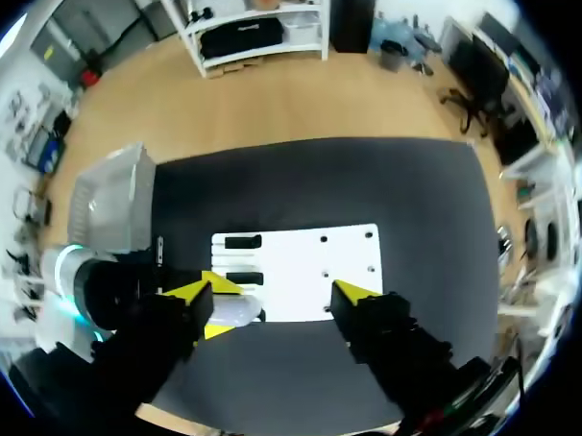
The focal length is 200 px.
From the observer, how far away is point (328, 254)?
0.335 metres

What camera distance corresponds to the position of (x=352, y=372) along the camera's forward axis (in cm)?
28.8

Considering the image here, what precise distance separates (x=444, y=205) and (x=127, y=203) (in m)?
0.756

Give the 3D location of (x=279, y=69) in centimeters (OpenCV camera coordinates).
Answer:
(-7.4, -125.8, 139.2)

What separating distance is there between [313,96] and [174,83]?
1422 mm

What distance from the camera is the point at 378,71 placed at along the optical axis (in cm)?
135.3

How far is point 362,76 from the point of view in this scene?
1.338 meters

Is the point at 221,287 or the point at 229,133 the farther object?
the point at 229,133

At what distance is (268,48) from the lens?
1292 mm

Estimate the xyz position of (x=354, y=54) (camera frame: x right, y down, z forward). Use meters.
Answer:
(0.651, -1.567, 1.418)

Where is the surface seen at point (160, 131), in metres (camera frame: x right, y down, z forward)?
(-1.076, -0.723, 1.329)

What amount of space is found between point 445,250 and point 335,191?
26.3 cm

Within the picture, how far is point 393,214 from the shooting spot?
1.142ft

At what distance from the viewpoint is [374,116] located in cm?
123.6

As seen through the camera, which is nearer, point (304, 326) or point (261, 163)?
point (304, 326)

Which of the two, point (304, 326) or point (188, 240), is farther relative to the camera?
point (188, 240)

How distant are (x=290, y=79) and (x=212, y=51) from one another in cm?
76.4

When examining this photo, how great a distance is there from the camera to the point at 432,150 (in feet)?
1.221

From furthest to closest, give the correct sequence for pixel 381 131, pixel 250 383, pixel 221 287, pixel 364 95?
pixel 364 95, pixel 381 131, pixel 250 383, pixel 221 287

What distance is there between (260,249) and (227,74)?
70.39 inches

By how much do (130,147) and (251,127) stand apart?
40.73 inches

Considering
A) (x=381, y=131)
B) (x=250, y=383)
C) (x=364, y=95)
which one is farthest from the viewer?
(x=364, y=95)

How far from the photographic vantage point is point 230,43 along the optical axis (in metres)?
1.196
